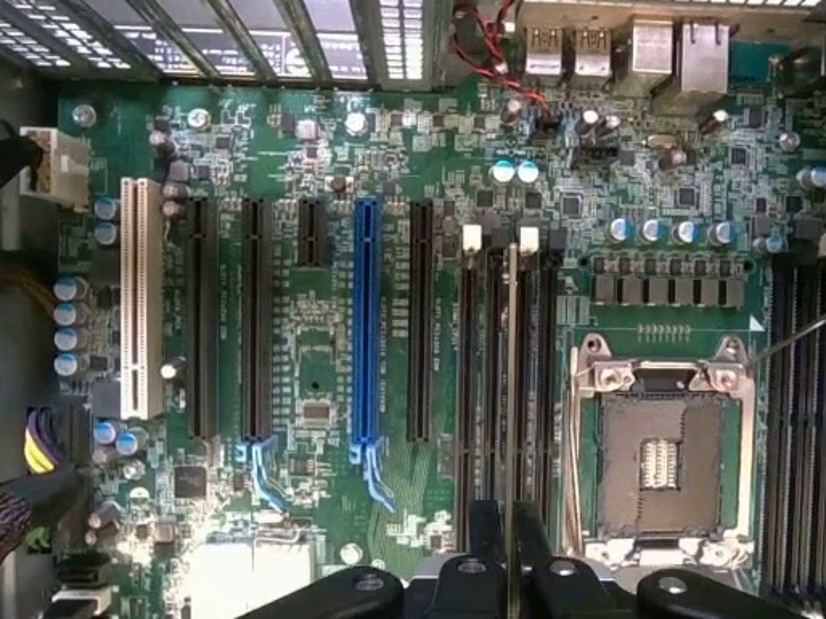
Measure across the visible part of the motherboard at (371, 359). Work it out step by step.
Actual size ≈ 27.5 cm
Edge pixels: (60, 378), (771, 335)
Size in the image = √((771 - 60)² + (378 - 335)²) = 712 px
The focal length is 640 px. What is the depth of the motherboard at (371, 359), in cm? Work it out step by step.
Depth = focal length × actual size / size in the image = 640 × 27.5 / 712 = 24.7 cm
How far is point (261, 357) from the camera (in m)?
0.233
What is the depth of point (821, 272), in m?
0.248
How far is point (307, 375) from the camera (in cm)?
24.2
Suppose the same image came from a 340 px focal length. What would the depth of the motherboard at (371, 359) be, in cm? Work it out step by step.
Depth = focal length × actual size / size in the image = 340 × 27.5 / 712 = 13.1 cm
